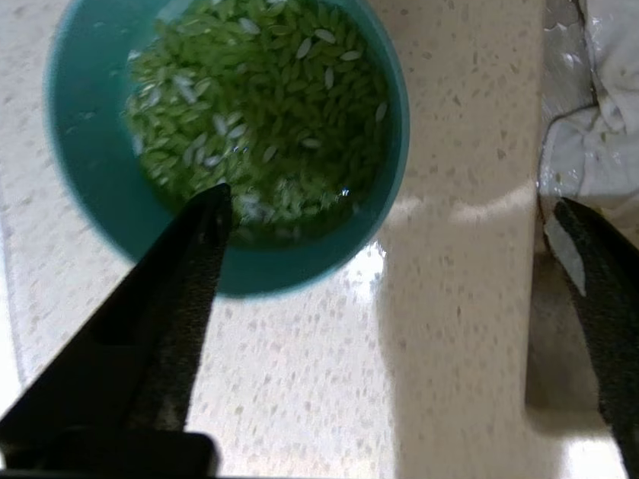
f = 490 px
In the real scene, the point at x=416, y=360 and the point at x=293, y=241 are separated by 79 mm, point to point.
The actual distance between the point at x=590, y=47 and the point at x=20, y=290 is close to 397 mm.
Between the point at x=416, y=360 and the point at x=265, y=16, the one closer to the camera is the point at x=265, y=16.
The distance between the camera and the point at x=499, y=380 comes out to 221 mm.
